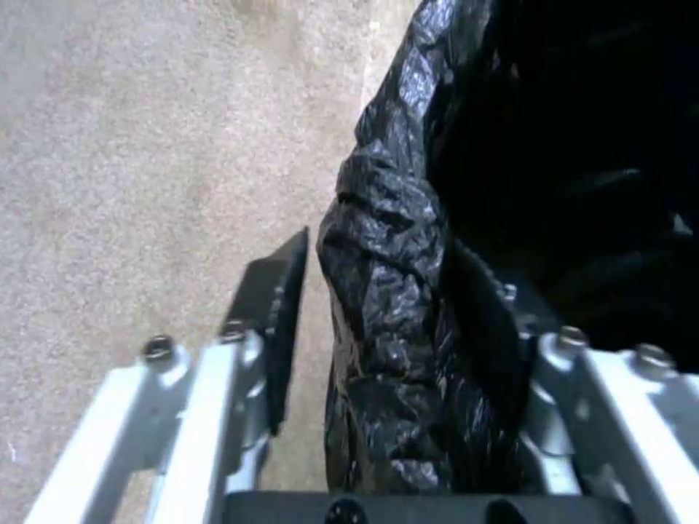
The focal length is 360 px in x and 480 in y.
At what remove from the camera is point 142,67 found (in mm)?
367

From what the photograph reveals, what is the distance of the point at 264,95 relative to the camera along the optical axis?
42.5cm

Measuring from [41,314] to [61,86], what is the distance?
167 millimetres

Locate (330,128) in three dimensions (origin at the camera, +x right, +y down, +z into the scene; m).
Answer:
(-0.026, -0.129, 0.461)

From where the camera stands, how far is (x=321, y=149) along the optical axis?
0.448 m

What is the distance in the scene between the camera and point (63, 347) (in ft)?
1.006

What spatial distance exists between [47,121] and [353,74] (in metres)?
0.351

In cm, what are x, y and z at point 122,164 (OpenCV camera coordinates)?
(-22.4, -7.2, 34.7)

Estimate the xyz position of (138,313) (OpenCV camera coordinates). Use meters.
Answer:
(-0.200, 0.037, 0.332)

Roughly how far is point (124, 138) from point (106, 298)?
0.120 metres

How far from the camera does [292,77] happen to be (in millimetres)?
447

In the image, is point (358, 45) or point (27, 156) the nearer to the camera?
point (27, 156)

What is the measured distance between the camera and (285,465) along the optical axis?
339mm

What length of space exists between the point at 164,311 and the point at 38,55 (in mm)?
225

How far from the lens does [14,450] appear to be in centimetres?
28.4

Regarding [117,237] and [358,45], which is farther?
[358,45]

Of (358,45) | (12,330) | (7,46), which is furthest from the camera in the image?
(358,45)

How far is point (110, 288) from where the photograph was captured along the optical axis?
0.328m

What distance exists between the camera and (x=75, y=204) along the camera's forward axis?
32.7 centimetres

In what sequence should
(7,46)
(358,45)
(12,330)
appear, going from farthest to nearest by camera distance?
(358,45) → (7,46) → (12,330)

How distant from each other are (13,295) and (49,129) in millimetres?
119

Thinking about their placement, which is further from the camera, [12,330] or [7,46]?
[7,46]

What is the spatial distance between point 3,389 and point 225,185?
22.9 centimetres
